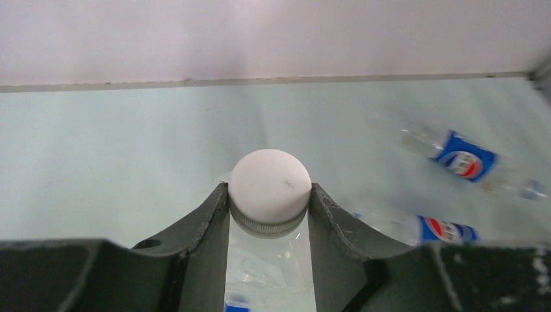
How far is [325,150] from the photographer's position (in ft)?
1.55

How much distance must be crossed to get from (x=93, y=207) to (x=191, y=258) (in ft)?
1.29

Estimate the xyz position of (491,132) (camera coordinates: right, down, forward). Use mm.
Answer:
(418, -48, 540)

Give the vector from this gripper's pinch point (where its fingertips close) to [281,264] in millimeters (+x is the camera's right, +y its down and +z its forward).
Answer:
(7, 122, 210)

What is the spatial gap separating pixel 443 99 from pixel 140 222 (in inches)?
23.77

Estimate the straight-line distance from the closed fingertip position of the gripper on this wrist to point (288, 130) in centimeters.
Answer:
34.3

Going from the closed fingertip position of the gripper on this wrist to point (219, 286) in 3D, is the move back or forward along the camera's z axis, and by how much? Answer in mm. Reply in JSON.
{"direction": "back", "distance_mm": 54}

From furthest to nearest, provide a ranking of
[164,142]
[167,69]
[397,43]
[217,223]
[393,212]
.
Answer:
[397,43] → [167,69] → [164,142] → [393,212] → [217,223]

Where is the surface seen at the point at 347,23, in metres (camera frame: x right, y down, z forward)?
(0.121, -0.229, 0.476)

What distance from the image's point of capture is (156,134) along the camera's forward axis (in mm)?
453

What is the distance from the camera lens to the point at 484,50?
58.5 centimetres

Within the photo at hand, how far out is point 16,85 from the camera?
1.561ft

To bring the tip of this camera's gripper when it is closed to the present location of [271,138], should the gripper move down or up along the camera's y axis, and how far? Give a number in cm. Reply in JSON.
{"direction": "up", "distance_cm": 4.8}

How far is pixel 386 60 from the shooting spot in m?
0.56

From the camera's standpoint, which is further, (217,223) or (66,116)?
(66,116)

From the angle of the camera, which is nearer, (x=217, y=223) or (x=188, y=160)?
(x=217, y=223)

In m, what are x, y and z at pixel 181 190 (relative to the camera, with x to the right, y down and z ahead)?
(-0.140, 0.050, 0.407)

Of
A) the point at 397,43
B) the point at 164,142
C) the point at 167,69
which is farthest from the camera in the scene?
the point at 397,43

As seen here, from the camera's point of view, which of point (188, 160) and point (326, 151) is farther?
point (326, 151)

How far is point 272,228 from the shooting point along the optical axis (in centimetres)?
12.7

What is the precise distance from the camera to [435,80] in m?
0.61

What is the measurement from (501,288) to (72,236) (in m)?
0.45

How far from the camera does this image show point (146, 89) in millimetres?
500

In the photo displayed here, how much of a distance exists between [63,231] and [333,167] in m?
0.39

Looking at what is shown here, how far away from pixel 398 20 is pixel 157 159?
47.1 centimetres

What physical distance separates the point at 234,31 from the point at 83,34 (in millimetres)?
228

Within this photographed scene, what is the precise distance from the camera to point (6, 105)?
1.474 ft
